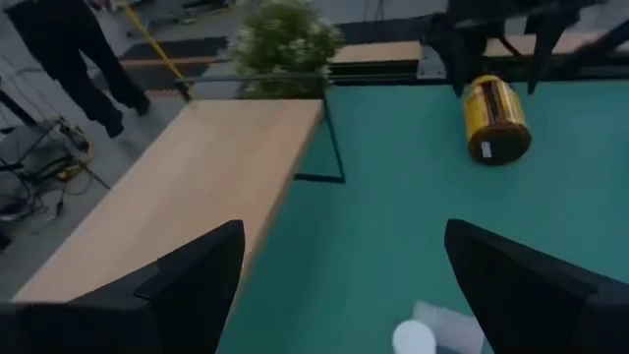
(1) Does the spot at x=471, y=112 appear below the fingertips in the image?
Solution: No.
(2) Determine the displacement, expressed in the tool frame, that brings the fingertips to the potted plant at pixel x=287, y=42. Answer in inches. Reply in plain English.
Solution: Using the gripper's own axes, the move from the fingertips to the potted plant at pixel x=287, y=42 is 2.0 inches left, 3.2 inches up and 14.4 inches forward.
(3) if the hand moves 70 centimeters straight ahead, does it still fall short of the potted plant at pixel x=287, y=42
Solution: no
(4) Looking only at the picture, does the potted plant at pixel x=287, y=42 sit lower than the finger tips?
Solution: No.
